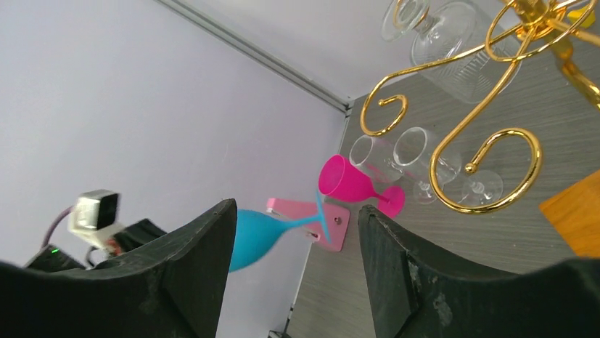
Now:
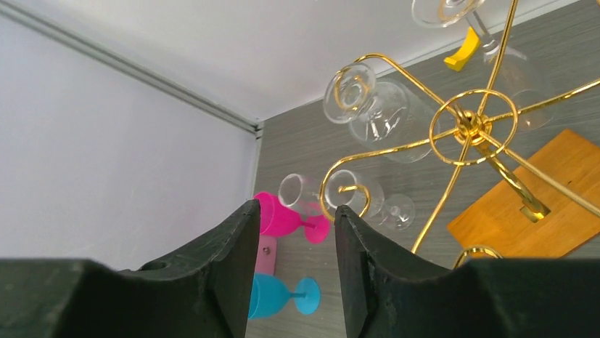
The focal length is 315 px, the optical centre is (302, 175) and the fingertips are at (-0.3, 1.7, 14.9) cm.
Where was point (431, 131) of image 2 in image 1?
[488, 34]
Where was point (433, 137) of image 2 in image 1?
[490, 40]
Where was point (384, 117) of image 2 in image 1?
[445, 39]
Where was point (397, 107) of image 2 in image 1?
[460, 27]
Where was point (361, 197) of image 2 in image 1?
[399, 108]
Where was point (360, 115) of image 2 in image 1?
[416, 31]
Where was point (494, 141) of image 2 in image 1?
[563, 27]
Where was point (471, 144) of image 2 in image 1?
[535, 37]
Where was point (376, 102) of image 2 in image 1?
[438, 22]
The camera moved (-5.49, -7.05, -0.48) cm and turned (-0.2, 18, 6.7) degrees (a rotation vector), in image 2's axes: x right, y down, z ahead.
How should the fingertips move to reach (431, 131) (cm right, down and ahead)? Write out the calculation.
In image 1: (488, 34)
Lens distortion: small
With the camera's turn undone = (488, 34) rotated by (0.2, -18, -6.7) degrees = (358, 35)
Shift in y = 35 − 131 = -96 px
Pixels from centre = 35 − 175 = -140 px
Depth = (focal length × move down − pixels from centre × move ahead) ÷ shift = (315 × (-7.05) − (-140) × (-0.48)) ÷ (-96) = (-2220.75 − 67.2) ÷ (-96) = -2287.95 ÷ (-96) = 23.8 cm
Right of the camera = (x − centre x) × depth ÷ focal length = (431 − 302) × 23.8 ÷ 315 = 9.7 cm
Down from the camera = (y − centre y) × depth ÷ focal length = (131 − 175) × 23.8 ÷ 315 = -3.3 cm
Offset = (right, down, depth) − fingertips = (9.7, -3.3, 23.8) − (-0.3, 1.7, 14.9) = (10.0, -5.0, 8.9) cm
Between the fingers? no
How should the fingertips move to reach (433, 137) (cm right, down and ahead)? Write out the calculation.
In image 1: (490, 40)
Lens distortion: small
With the camera's turn undone = (490, 40) rotated by (0.2, -18, -6.7) degrees = (360, 41)
Shift in y = 41 − 137 = -96 px
Pixels from centre = 41 − 175 = -134 px
Depth = (focal length × move down − pixels from centre × move ahead) ÷ shift = (315 × (-7.05) − (-134) × (-0.48)) ÷ (-96) = (-2220.75 − 64.32) ÷ (-96) = -2285.07 ÷ (-96) = 23.8 cm
Right of the camera = (x − centre x) × depth ÷ focal length = (433 − 302) × 23.8 ÷ 315 = 9.9 cm
Down from the camera = (y − centre y) × depth ÷ focal length = (137 − 175) × 23.8 ÷ 315 = -2.9 cm
Offset = (right, down, depth) − fingertips = (9.9, -2.9, 23.8) − (-0.3, 1.7, 14.9) = (10.2, -4.6, 8.9) cm
Between the fingers? no
